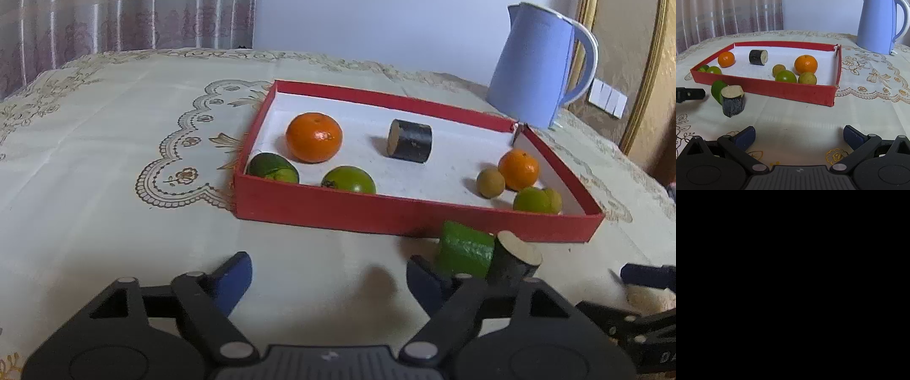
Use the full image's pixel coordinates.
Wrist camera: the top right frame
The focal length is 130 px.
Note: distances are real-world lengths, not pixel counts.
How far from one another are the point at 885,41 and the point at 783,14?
3.810 ft

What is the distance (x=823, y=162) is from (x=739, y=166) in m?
0.094

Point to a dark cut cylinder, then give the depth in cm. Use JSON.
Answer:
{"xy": [758, 57], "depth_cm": 28.7}

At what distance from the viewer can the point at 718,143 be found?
0.079 meters

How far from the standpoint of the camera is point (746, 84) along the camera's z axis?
0.682ft

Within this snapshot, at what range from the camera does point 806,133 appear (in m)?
0.156

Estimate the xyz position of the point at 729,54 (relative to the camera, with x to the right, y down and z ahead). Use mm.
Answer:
(-158, -101, 303)

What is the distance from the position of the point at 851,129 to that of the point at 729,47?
15.63 inches

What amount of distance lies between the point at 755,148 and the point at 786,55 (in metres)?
0.261

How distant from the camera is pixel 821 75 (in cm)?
26.3

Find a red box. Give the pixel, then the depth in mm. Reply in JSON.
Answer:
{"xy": [782, 90], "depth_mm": 194}

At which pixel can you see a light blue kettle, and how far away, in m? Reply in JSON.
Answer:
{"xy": [877, 24], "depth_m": 0.351}

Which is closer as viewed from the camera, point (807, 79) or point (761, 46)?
point (807, 79)

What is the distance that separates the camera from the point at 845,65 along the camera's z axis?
30.0 cm

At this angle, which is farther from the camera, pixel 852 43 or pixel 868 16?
pixel 852 43

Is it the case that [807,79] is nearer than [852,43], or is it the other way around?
[807,79]

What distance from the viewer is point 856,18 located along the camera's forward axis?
0.868 m

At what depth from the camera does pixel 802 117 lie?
0.178m

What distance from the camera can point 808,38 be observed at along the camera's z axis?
501mm

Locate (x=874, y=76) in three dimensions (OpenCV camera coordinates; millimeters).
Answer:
(176, -40, 257)
